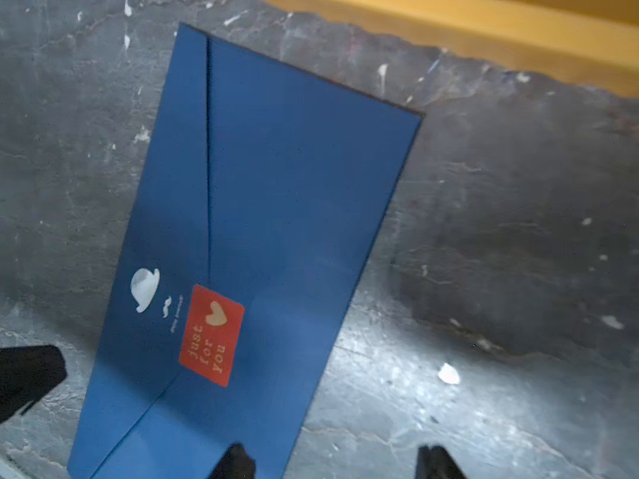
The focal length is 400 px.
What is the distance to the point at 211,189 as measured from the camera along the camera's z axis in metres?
0.173

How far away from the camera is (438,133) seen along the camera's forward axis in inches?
5.41

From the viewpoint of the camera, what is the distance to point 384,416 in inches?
6.13

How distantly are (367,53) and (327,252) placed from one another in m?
0.070

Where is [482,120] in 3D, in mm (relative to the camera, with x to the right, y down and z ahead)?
(55, -37, 132)

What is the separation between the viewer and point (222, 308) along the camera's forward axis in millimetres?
177

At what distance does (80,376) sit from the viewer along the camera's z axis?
21.4 centimetres

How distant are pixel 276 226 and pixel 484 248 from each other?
0.080m

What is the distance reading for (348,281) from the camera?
6.10 inches

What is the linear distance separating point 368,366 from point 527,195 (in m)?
0.082

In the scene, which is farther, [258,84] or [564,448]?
[258,84]

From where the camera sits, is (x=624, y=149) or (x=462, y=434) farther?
(x=462, y=434)

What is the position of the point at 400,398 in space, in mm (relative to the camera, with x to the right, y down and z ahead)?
(31, 57, 153)

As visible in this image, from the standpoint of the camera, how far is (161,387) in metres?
0.194

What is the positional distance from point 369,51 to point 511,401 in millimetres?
126

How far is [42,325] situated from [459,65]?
0.232 metres

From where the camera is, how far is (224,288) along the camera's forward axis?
17.6 cm

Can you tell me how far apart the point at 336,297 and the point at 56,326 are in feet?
0.508

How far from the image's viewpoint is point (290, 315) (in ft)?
0.544

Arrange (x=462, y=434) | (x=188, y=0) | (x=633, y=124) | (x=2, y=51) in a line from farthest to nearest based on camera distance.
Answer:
(x=2, y=51), (x=188, y=0), (x=462, y=434), (x=633, y=124)

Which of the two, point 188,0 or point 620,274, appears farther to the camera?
point 188,0

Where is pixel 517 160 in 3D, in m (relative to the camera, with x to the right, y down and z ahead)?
(0.066, -0.025, 0.129)

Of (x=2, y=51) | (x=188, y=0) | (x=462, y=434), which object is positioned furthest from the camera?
(x=2, y=51)
